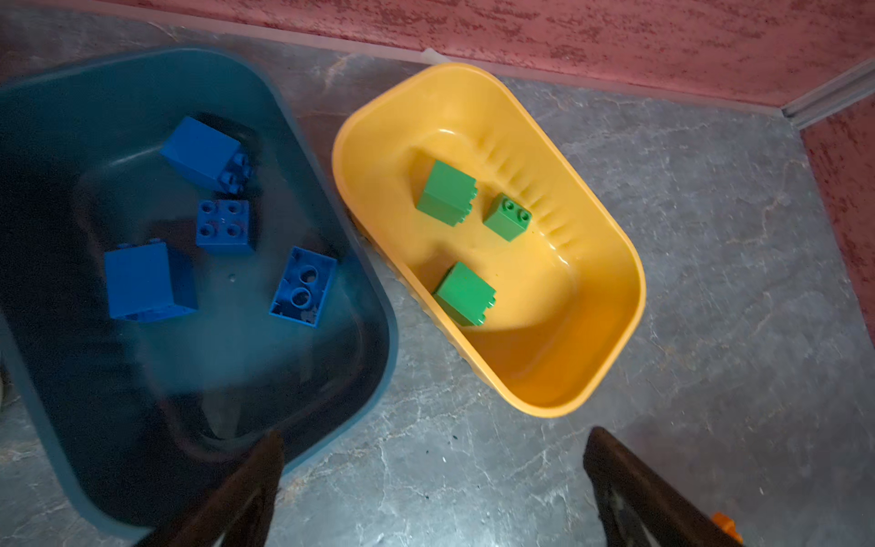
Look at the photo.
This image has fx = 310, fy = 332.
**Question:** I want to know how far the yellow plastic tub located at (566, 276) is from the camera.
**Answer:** 302 mm

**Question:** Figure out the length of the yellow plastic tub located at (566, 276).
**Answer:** 244 mm

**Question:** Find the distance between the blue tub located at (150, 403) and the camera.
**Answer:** 194 mm

